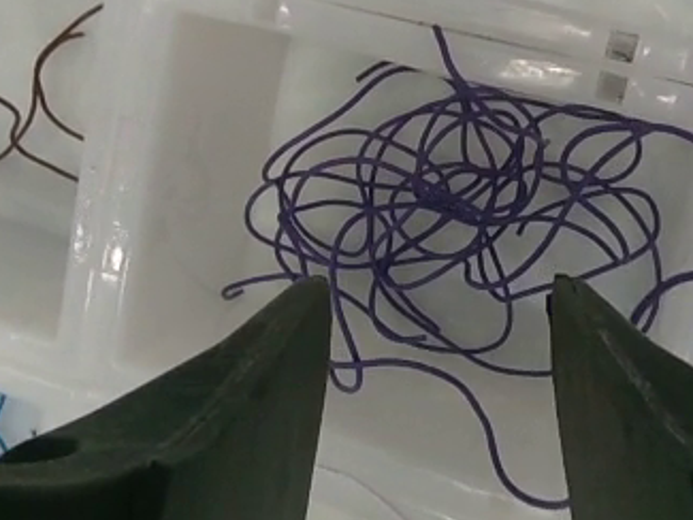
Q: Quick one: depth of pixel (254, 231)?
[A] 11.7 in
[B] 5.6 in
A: [A]
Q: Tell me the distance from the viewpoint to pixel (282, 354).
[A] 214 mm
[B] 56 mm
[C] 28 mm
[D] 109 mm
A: [D]
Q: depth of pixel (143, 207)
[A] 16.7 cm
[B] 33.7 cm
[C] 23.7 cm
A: [C]
